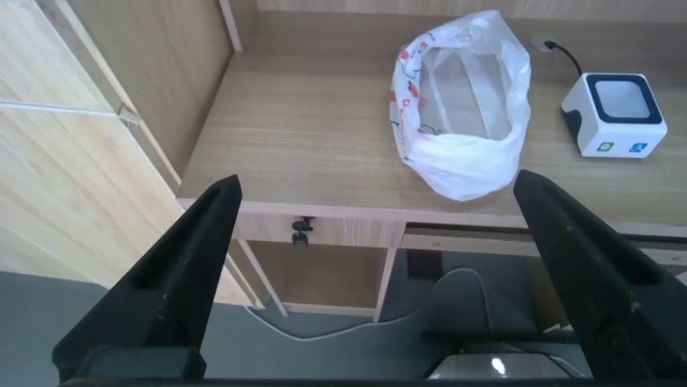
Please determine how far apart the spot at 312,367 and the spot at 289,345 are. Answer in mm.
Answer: Looks like 92 mm.
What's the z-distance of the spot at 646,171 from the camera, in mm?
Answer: Approximately 504 mm.
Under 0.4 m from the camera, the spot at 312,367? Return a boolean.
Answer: false
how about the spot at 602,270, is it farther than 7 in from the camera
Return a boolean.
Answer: false
